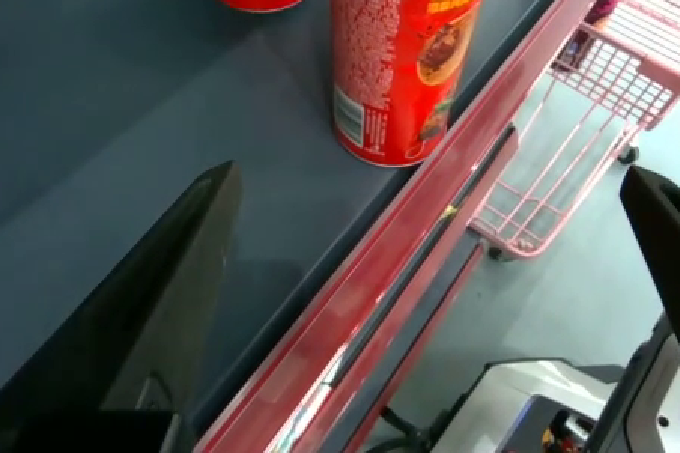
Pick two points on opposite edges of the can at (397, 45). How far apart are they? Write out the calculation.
Real size: about 6.2 cm
Edges: (333, 45), (468, 45)
Size in the image = 468 - 333 = 135 px
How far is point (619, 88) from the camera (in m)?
0.75
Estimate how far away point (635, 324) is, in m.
1.27
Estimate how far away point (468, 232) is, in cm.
117.2
